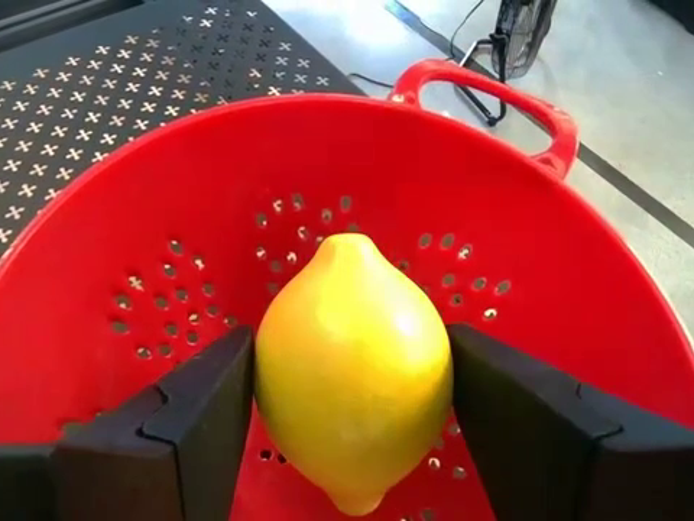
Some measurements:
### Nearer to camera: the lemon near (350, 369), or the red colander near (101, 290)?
The lemon

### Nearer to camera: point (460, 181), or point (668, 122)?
Point (460, 181)

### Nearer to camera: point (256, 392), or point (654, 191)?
Point (256, 392)

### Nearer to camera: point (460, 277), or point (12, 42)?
Point (460, 277)

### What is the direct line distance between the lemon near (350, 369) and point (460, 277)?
7.0 centimetres

